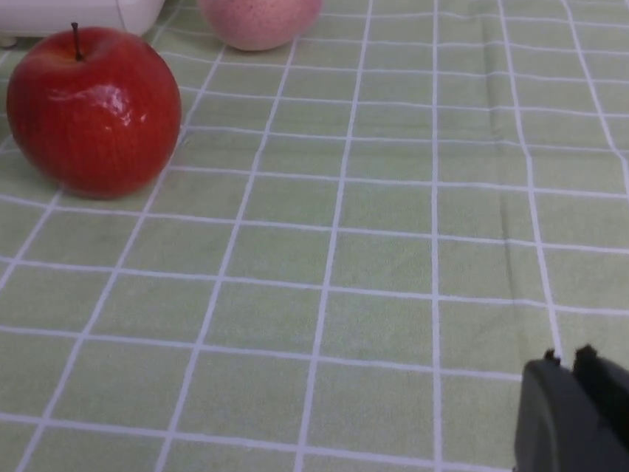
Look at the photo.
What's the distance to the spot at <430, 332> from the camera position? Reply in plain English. Around 27.6 centimeters.
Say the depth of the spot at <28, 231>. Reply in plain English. The spot at <28, 231> sits about 32.4 centimeters away.
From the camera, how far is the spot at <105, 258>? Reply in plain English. About 31.0 centimeters.
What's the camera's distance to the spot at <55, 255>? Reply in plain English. It's 31.2 centimeters away.
